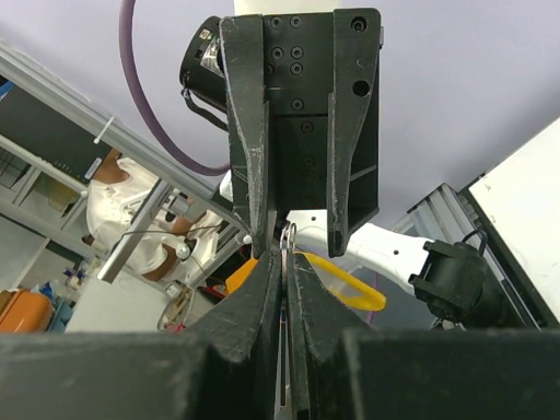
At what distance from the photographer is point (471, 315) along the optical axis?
20.75 inches

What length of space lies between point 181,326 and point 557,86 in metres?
2.435

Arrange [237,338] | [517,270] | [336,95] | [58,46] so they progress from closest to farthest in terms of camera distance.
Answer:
[237,338] < [336,95] < [517,270] < [58,46]

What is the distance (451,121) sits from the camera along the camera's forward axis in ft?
2.399

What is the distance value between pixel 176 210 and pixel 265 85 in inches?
33.09

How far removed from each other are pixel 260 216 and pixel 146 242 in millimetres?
1212

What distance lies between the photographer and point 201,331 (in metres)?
0.079

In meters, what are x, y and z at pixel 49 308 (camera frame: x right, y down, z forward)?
(-1.263, 0.543, 2.383)

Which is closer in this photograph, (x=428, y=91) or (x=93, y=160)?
(x=428, y=91)

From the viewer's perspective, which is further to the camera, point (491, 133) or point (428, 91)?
point (491, 133)

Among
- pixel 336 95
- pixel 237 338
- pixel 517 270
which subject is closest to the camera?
pixel 237 338

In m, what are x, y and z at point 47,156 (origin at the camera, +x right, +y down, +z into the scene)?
(-0.454, -0.104, 0.847)

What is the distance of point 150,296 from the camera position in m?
2.975

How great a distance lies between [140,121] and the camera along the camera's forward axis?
71.4cm

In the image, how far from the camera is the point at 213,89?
29.9cm

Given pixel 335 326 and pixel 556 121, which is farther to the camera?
pixel 556 121

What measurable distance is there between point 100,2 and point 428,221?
638 millimetres

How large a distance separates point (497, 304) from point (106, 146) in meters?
0.730

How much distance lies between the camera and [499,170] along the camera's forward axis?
2.362 feet

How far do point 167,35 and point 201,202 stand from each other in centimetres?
29.2

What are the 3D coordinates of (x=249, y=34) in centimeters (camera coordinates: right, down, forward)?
(-1.4, -8.3, 20.4)

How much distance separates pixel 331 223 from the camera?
164 mm

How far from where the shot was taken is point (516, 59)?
66.9 cm
